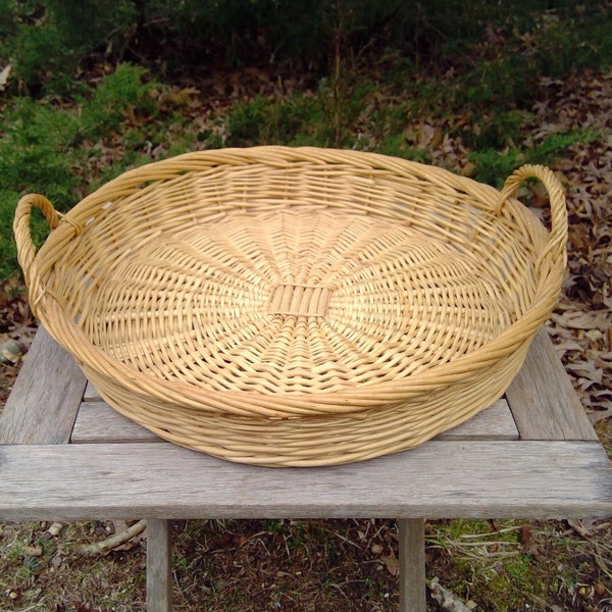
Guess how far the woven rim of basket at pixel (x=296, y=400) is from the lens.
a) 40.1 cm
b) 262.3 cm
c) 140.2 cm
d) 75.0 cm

d

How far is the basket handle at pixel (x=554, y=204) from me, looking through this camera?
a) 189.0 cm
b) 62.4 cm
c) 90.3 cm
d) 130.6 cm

c

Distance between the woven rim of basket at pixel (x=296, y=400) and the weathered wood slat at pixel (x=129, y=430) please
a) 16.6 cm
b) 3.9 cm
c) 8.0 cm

a

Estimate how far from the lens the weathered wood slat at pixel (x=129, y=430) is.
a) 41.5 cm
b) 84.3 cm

b

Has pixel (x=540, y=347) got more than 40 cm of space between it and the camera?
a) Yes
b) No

a

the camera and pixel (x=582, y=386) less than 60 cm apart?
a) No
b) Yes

a

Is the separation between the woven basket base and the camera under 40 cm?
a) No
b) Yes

a

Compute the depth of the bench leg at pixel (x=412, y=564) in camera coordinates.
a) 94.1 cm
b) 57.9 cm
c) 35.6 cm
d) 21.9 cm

a

